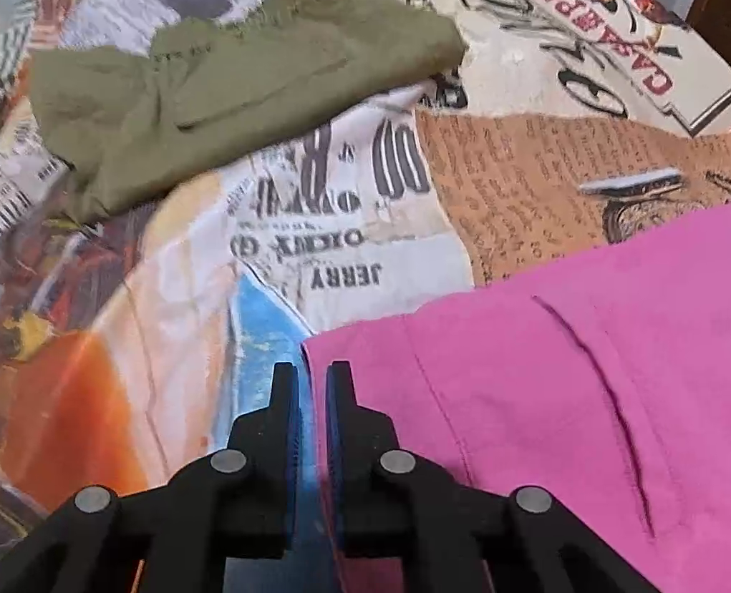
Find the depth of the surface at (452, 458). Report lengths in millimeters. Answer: 118mm
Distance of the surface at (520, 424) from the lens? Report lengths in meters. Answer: 0.125m
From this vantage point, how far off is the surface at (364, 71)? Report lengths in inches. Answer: 9.6in
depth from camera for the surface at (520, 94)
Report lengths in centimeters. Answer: 28.1cm
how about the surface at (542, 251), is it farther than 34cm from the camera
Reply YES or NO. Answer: NO
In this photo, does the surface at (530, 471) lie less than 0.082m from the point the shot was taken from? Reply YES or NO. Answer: NO
